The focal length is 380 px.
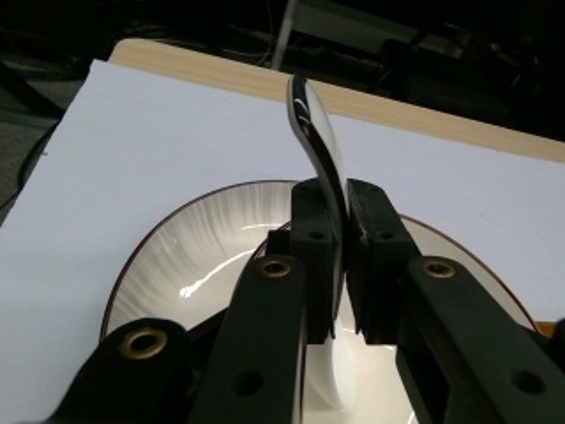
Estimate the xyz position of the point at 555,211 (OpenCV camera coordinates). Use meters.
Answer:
(0.251, -0.001, 0.332)

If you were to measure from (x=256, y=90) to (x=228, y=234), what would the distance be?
0.719ft

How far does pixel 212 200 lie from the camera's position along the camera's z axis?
196 millimetres

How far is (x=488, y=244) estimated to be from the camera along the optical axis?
27.3 cm

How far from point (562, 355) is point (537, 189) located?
0.359 metres

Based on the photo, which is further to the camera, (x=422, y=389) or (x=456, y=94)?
(x=456, y=94)

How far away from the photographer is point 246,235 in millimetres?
209

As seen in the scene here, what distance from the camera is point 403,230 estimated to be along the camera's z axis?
3.31 inches

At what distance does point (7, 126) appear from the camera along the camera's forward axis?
1083 millimetres

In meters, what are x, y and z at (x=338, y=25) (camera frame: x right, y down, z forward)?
(0.218, -0.725, 1.467)

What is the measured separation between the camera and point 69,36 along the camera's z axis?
4.022ft

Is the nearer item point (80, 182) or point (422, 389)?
point (422, 389)

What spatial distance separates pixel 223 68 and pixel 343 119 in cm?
14.0

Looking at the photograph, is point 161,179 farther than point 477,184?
No

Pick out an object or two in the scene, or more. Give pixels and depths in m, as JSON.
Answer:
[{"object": "spoon", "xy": [316, 133], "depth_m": 0.089}]

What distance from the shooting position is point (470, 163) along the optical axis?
34.7cm

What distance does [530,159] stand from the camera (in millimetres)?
393

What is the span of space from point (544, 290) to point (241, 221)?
0.715ft
